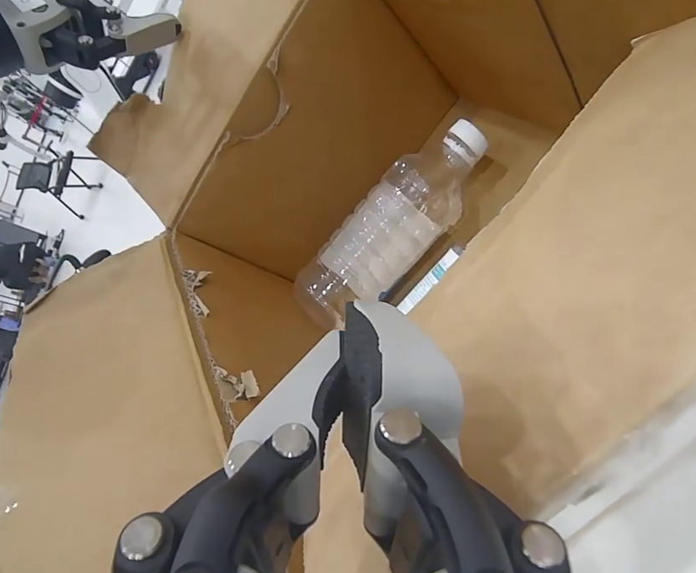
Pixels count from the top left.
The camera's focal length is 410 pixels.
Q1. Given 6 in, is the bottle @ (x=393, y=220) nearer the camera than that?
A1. No.

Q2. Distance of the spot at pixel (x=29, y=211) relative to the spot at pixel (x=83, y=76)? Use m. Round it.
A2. 3.99

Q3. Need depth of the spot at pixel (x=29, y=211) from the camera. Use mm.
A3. 4786

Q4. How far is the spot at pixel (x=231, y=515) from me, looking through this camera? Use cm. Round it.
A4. 6

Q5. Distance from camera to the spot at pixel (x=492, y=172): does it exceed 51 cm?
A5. No.

